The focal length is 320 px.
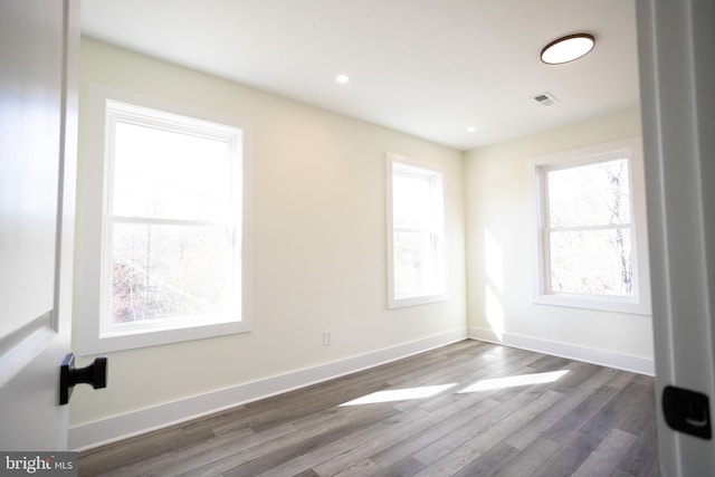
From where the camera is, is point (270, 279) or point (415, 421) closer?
point (415, 421)

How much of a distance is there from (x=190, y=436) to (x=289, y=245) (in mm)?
1533

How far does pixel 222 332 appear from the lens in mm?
2455

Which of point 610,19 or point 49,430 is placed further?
point 610,19

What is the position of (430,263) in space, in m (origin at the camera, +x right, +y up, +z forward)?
(0.98, -0.33, 4.28)

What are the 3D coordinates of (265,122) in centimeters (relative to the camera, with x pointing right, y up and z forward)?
(-80, 101, 277)

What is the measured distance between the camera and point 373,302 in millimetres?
3451

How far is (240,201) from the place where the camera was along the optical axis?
260 cm

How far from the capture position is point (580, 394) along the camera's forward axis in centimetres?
266

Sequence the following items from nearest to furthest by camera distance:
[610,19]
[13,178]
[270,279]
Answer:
[13,178], [610,19], [270,279]

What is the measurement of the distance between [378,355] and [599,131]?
3381mm

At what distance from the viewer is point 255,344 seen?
263cm

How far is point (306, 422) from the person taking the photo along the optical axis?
2.24 metres

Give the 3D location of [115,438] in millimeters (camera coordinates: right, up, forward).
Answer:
(-1532, -1267, 2029)

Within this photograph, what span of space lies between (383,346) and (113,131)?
305 centimetres

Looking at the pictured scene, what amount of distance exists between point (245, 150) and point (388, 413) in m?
2.33

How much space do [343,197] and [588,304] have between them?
2904mm

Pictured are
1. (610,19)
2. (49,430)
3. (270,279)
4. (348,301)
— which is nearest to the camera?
(49,430)

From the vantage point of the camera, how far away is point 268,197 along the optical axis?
276cm

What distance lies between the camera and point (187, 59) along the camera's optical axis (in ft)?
7.59

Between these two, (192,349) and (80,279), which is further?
(192,349)

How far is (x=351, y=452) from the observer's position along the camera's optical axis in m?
1.89

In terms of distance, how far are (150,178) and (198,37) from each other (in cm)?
102
